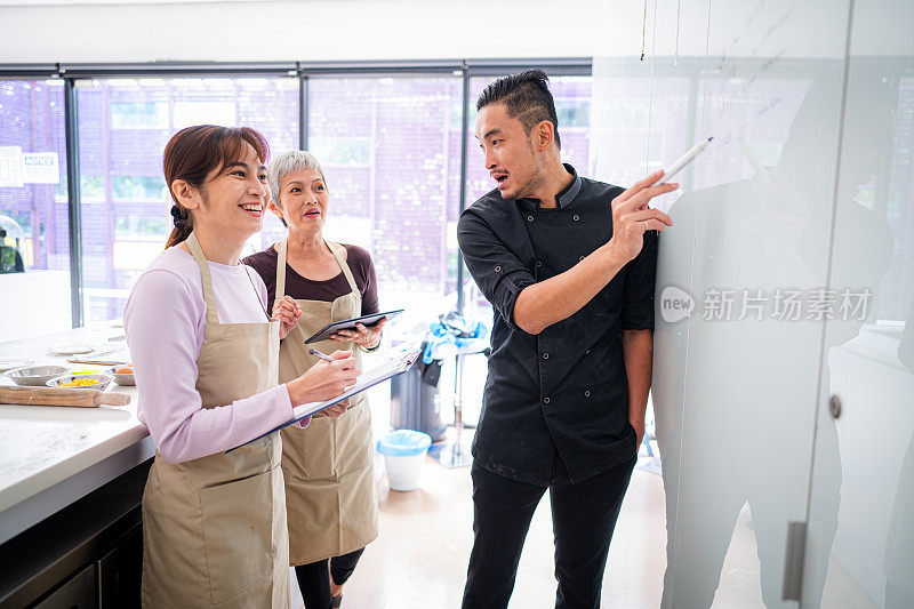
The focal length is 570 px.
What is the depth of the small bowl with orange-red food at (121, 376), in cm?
172.7
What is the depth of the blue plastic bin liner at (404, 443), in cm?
337.5
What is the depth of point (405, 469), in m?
3.26
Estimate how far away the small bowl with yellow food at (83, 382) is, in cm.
161.3
